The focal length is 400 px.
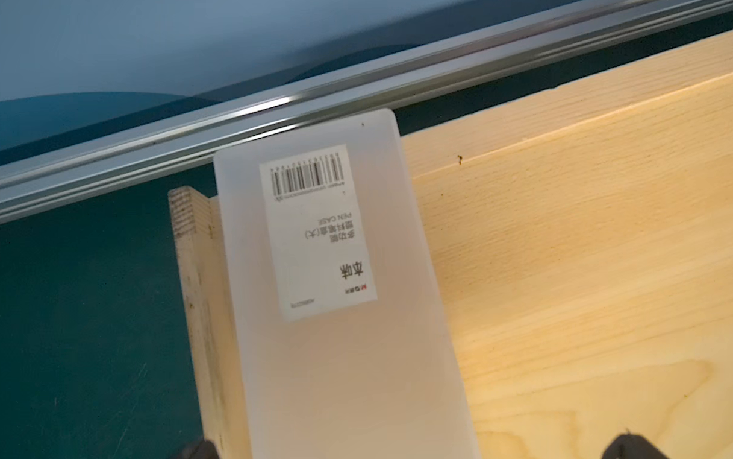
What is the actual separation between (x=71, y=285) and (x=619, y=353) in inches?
18.03

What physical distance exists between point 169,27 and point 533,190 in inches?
11.37

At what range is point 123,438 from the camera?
15.25 inches

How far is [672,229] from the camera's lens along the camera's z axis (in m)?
0.167

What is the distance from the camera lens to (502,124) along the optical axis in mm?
189

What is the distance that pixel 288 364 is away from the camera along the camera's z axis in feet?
0.465

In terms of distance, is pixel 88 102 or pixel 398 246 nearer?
pixel 398 246

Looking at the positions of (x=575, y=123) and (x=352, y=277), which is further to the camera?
(x=575, y=123)

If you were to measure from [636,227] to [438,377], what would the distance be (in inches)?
4.50

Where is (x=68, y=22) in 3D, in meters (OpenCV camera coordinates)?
(-0.201, -0.134, 0.299)

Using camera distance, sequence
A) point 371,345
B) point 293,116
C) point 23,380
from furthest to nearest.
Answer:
point 23,380, point 293,116, point 371,345

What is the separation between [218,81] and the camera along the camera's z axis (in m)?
0.377

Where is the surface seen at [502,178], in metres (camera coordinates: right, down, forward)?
(0.065, -0.022, 0.183)

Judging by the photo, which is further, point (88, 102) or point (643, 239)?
point (88, 102)

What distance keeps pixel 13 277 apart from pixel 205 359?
38.4cm

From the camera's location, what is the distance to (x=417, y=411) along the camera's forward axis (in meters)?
0.134

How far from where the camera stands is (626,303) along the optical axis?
16.4 cm

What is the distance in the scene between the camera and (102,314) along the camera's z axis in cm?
41.1

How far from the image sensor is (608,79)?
18.6cm

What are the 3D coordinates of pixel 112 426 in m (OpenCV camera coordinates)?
(-0.213, 0.156, 0.390)

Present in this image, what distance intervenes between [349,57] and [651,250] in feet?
0.993

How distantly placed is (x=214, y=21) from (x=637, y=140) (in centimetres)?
30.1

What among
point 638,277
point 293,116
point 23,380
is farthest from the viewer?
point 23,380
